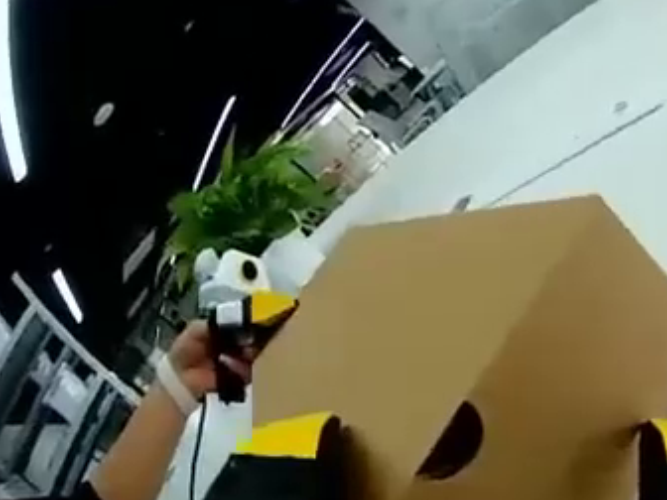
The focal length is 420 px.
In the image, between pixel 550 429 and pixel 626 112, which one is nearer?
pixel 550 429

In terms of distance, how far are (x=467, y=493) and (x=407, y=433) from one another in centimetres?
2.2

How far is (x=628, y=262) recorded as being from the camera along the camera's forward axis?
101 mm

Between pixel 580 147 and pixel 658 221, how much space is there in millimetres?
157

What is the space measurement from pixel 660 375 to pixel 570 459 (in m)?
0.04

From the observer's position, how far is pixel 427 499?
8.6 cm

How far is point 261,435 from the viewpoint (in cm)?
10.7

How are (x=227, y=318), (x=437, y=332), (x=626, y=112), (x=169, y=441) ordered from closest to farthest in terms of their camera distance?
(x=437, y=332) < (x=626, y=112) < (x=227, y=318) < (x=169, y=441)

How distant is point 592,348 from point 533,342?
0.82 inches

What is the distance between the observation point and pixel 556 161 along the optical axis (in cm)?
33.9

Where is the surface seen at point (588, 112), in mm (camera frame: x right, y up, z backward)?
(247, 142, -345)

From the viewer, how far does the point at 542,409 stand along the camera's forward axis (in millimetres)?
93

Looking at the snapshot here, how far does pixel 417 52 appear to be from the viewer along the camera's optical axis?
4814 mm

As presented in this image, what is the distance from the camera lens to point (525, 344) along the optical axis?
0.10 metres

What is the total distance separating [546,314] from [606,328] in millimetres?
22

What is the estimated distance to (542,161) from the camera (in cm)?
36.4

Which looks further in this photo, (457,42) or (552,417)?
(457,42)

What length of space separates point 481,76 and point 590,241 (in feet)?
3.29

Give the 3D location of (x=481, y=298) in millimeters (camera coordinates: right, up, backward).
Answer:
(44, -15, -118)

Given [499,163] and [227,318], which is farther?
[499,163]

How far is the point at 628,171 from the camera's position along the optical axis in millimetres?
234

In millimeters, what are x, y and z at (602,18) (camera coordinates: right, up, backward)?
(414, 395, -508)

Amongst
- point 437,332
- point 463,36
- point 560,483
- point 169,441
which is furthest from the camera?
point 463,36
